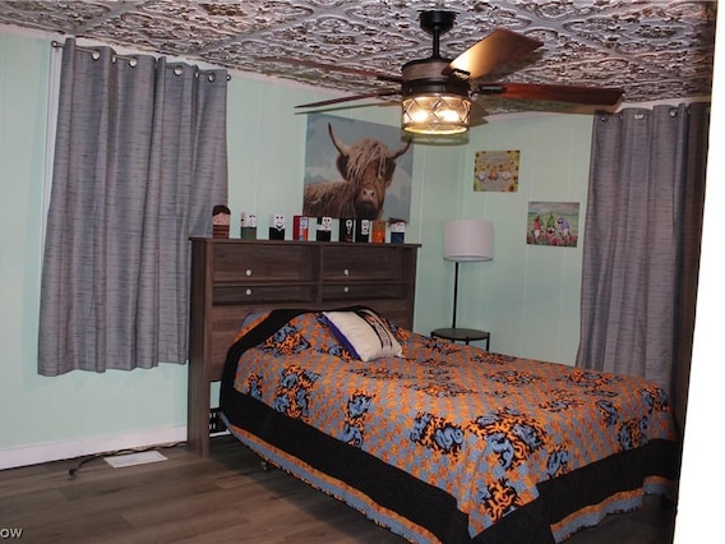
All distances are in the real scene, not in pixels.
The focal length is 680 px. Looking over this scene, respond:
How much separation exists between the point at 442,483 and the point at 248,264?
2.16 meters

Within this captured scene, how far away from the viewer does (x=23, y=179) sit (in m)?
3.60

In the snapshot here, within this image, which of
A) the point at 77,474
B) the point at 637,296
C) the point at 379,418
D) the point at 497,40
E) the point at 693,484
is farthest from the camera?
the point at 637,296

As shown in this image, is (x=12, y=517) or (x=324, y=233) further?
(x=324, y=233)

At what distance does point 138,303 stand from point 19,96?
127 centimetres

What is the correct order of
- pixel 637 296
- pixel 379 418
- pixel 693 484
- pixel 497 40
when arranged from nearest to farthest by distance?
pixel 693 484
pixel 497 40
pixel 379 418
pixel 637 296

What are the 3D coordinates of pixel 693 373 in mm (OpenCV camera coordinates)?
(292, 90, 603)

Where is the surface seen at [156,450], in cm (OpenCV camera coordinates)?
(-124, 107, 409)

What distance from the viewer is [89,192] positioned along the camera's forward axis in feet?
12.2

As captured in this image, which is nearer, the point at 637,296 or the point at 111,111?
the point at 111,111

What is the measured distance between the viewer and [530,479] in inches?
98.1

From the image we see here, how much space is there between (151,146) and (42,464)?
1879mm

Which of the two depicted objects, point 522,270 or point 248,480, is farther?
point 522,270

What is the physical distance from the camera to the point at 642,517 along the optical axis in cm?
339

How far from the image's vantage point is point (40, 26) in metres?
3.48

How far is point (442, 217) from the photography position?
5.54m

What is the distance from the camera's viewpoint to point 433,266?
217 inches

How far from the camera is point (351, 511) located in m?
3.36

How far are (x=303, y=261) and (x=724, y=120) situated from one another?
13.5 ft

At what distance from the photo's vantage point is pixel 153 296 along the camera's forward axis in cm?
395

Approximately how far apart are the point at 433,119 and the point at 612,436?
158 centimetres

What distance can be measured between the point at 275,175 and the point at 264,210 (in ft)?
0.80

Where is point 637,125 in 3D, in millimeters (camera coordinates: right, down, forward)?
(1837, -976, 4560)
